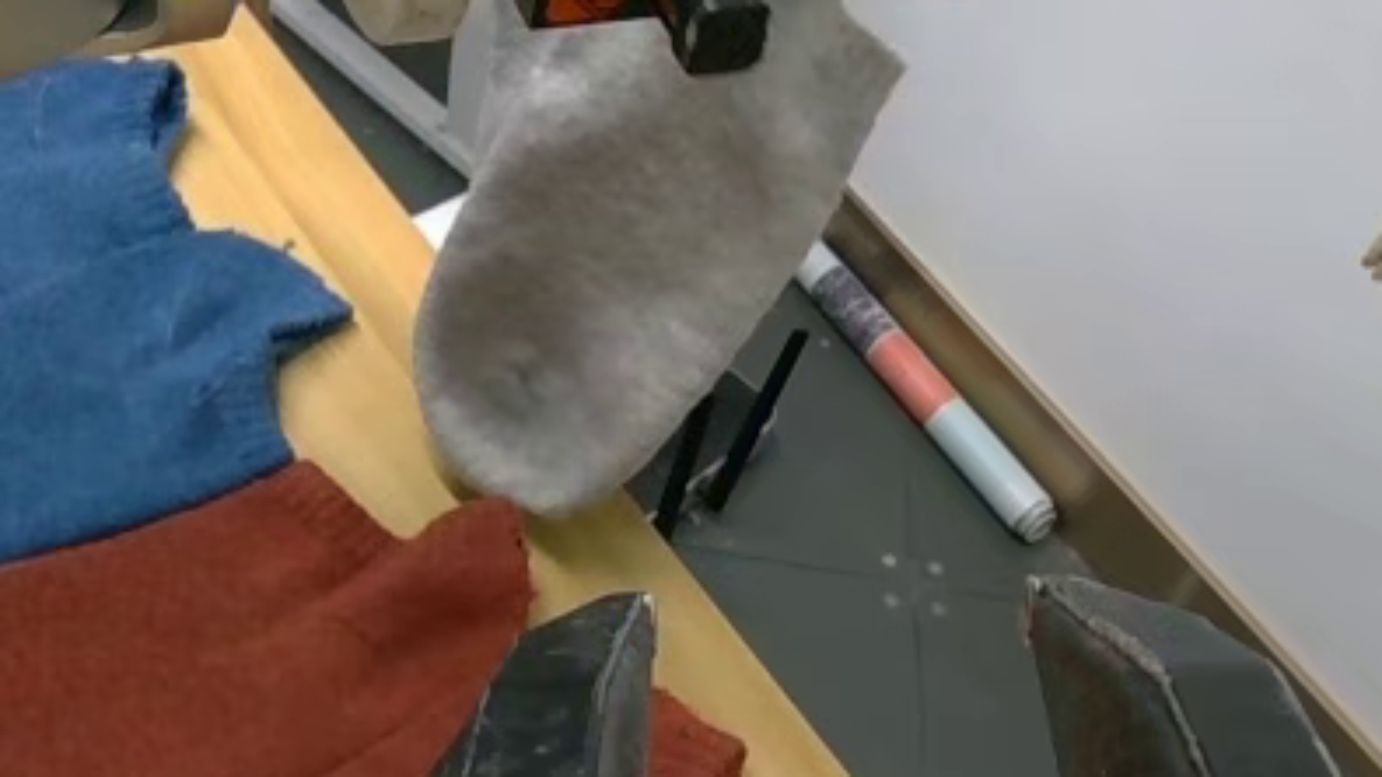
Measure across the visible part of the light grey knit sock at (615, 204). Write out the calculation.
True span ≈ 7.9 cm
Edge pixels: (488, 144), (782, 283)
Apparent span = √((782 - 488)² + (283 - 144)²) = 325 px
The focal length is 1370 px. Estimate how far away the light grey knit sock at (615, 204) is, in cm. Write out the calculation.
Distance = focal length · true span / apparent span = 1370 · 7.9 / 325 = 33.3 cm
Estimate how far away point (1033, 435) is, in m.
1.32
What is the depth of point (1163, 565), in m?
1.25
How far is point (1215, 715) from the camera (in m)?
0.07
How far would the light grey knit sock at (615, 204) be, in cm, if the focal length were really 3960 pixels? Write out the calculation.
Distance = focal length · true span / apparent span = 3960 · 7.9 / 325 = 96.3 cm
